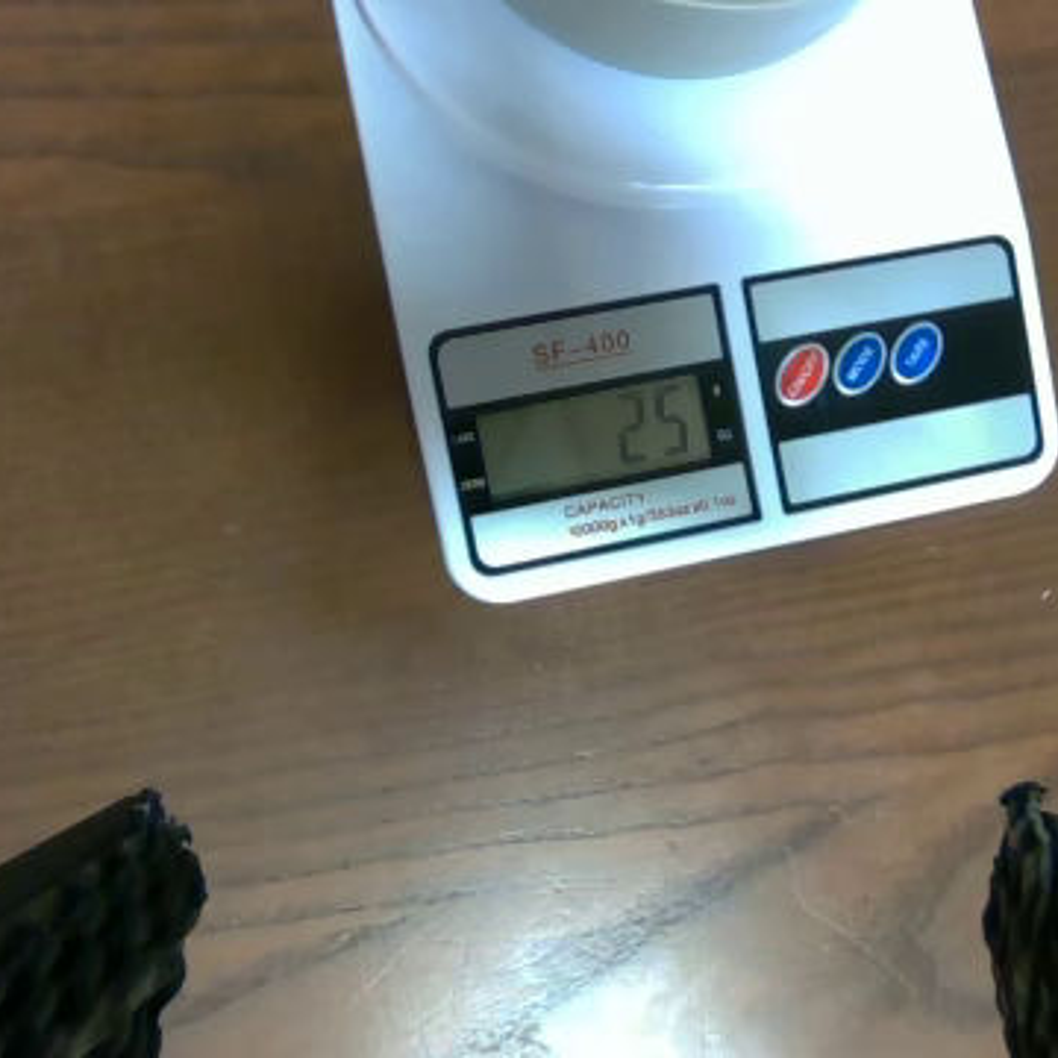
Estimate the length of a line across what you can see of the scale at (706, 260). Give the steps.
Actual size ≈ 15.0 cm
Opposite edges: (395, 307), (1016, 187)
Size in the image = √((1016 - 395)² + (307 - 187)²) = 632 px
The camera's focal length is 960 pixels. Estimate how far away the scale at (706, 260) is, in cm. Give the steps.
Depth = focal length × actual size / size in the image = 960 × 15.0 / 632 = 22.8 cm
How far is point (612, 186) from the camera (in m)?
0.211
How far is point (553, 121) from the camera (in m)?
0.207
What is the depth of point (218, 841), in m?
0.219
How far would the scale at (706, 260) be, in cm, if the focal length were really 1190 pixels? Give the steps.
Depth = focal length × actual size / size in the image = 1190 × 15.0 / 632 = 28.2 cm
